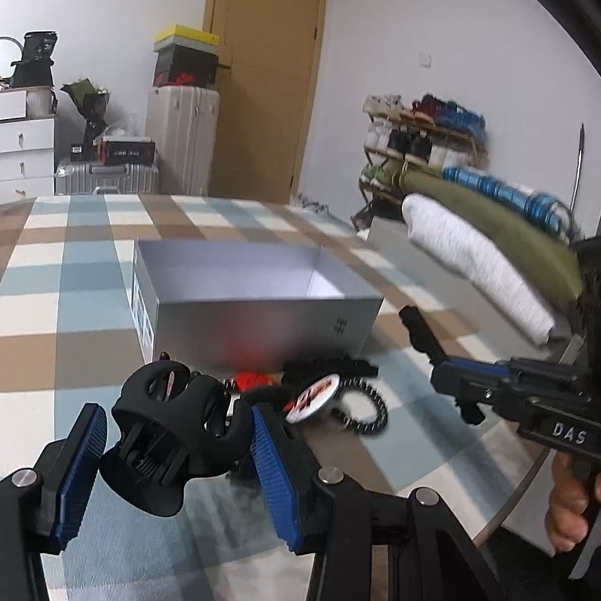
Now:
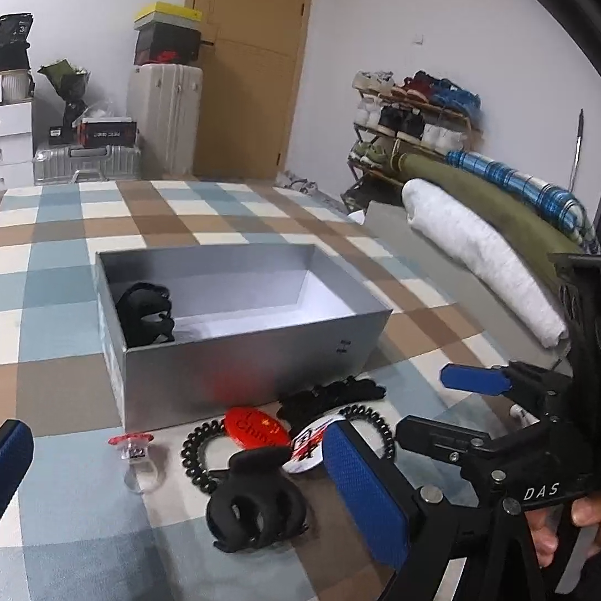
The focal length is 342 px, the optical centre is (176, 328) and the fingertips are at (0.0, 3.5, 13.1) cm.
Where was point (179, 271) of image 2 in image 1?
[202, 262]
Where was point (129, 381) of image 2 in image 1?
[159, 333]
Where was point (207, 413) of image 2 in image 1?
[222, 373]
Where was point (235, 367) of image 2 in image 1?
[248, 336]
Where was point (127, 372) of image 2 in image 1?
[160, 327]
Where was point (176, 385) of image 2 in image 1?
[197, 344]
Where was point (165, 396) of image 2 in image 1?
[187, 352]
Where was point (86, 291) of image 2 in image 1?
[116, 282]
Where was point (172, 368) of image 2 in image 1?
[196, 328]
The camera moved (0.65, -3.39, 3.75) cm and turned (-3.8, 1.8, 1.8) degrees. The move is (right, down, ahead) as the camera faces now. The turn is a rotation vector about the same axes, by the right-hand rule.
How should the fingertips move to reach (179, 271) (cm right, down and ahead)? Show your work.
In image 1: (202, 262)
Lens distortion: small
With the camera's turn undone = (202, 262) rotated by (3.8, -1.8, -1.8) degrees = (189, 238)
Disparity in y = 238 - 271 = -33 px
Pixels from centre = 238 - 328 = -90 px
Depth = (focal length × move down - pixels from centre × move ahead) / disparity = (342 × (-3.39) - (-90) × 3.75) / (-33) = (-1159.38 - (-337.5)) / (-33) = -821.88 / (-33) = 24.9 cm
Right of the camera = (x - centre x) × depth / focal length = (179 - 176) × 24.9 / 342 = 0.2 cm
Down from the camera = (y - centre y) × depth / focal length = (271 - 328) × 24.9 / 342 = -4.1 cm
Offset = (right, down, depth) - fingertips = (0.2, -4.1, 24.9) - (0.0, 3.5, 13.1) = (0.2, -7.6, 11.8) cm
If I closed now, would that point be between the fingertips? no
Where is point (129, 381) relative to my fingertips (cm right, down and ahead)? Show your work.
In image 1: (159, 333)
Lens distortion: small
With the camera's turn undone = (159, 333) rotated by (3.8, -1.8, -1.8) degrees = (148, 311)
Disparity in y = 311 - 381 = -70 px
Pixels from centre = 311 - 328 = -17 px
Depth = (focal length × move down - pixels from centre × move ahead) / disparity = (342 × (-3.39) - (-17) × 3.75) / (-70) = (-1159.38 - (-63.75)) / (-70) = -1095.63 / (-70) = 15.7 cm
Right of the camera = (x - centre x) × depth / focal length = (129 - 176) × 15.7 / 342 = -2.2 cm
Down from the camera = (y - centre y) × depth / focal length = (381 - 328) × 15.7 / 342 = 2.4 cm
Offset = (right, down, depth) - fingertips = (-2.2, 2.4, 15.7) - (0.0, 3.5, 13.1) = (-2.2, -1.1, 2.6) cm
If I closed now, would that point be between the fingertips? no
